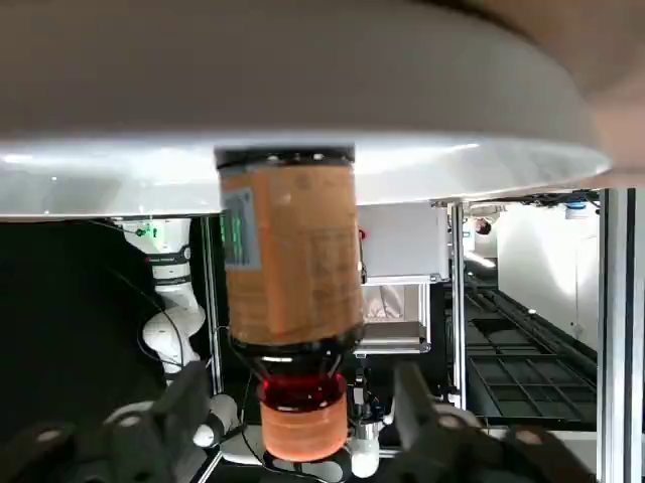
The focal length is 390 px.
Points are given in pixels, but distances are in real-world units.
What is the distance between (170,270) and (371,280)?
32.71 inches

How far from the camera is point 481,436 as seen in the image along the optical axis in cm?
9.5

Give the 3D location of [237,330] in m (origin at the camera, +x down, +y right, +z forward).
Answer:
(0.025, -0.026, 0.118)

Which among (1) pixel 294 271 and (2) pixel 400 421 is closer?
(1) pixel 294 271

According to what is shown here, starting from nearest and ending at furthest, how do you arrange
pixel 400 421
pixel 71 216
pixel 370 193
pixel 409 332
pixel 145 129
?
pixel 145 129, pixel 400 421, pixel 71 216, pixel 370 193, pixel 409 332

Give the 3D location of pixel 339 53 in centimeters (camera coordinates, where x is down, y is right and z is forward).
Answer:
(-2.4, 0.2, 4.8)

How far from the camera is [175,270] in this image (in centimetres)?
117.3

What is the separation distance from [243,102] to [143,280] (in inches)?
50.28

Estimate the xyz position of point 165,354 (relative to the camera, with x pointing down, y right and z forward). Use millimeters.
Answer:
(317, -465, 1143)

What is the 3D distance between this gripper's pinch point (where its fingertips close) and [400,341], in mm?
599

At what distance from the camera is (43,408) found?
93.2cm

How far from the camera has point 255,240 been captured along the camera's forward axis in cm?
11.0

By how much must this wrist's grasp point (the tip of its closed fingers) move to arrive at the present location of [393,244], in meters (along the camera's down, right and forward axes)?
(-0.055, 0.098, 0.353)

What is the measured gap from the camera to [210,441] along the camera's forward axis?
116.3 centimetres

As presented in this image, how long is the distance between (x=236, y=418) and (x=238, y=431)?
0.049m

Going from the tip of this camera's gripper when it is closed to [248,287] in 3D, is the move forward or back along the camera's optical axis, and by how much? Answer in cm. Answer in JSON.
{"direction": "back", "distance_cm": 4.4}

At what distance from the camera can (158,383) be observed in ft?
4.340

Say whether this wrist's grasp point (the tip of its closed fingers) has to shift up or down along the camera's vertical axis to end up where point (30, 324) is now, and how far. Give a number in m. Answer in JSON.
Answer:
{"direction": "down", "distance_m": 0.133}

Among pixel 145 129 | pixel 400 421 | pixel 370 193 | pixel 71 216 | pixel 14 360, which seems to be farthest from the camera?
pixel 14 360

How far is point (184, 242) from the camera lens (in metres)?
1.192

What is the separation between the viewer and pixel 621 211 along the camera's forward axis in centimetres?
50.7

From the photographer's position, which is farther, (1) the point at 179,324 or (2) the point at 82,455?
(1) the point at 179,324

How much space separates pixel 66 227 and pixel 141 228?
186mm

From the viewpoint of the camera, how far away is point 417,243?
506 mm

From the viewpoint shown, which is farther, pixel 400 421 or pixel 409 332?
pixel 409 332

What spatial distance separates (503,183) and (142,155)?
0.133 meters
